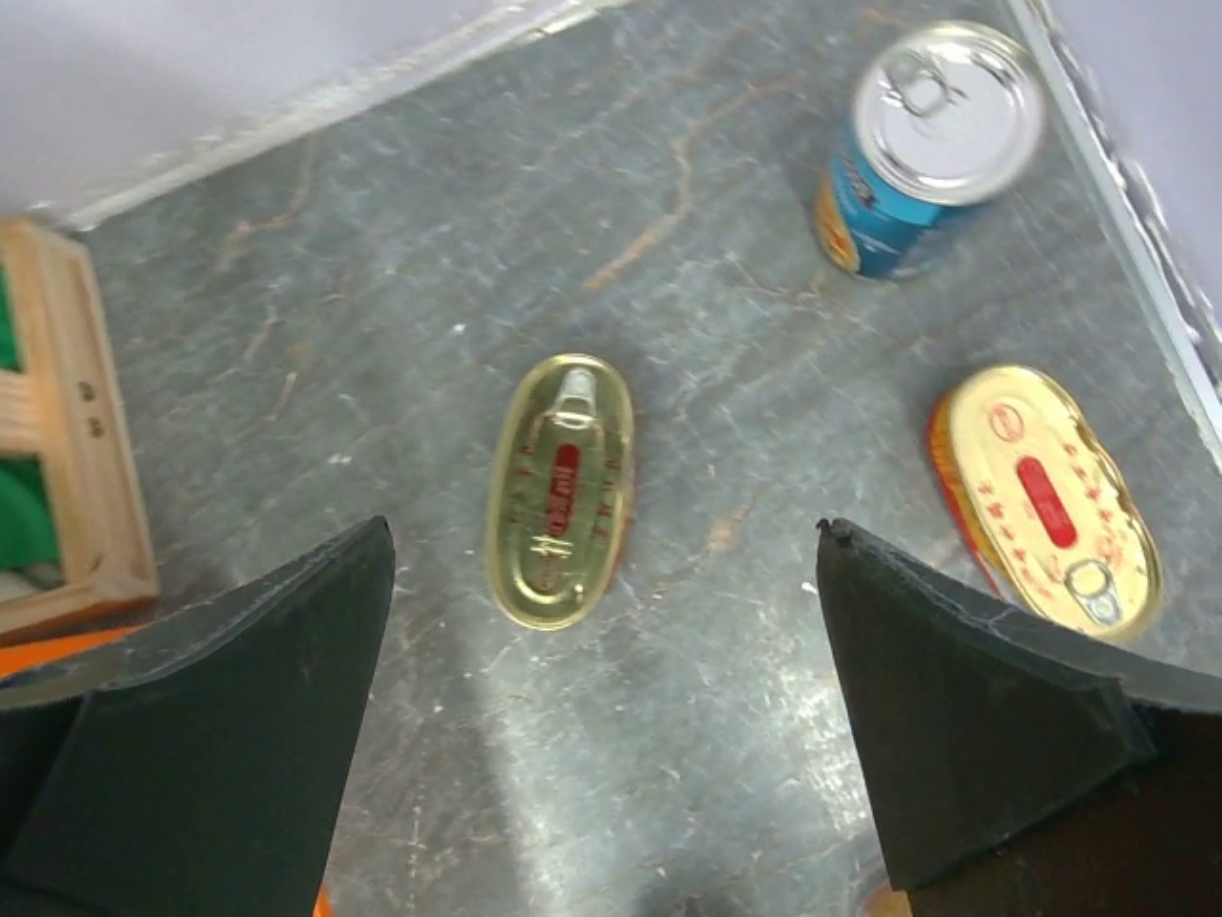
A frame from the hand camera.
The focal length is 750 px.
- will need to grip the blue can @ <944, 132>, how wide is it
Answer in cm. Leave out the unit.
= 7.6
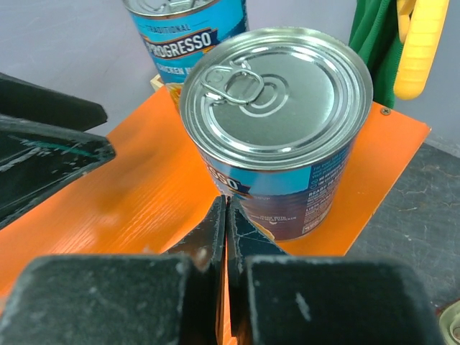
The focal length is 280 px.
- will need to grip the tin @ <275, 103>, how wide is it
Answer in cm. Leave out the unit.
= 8.1
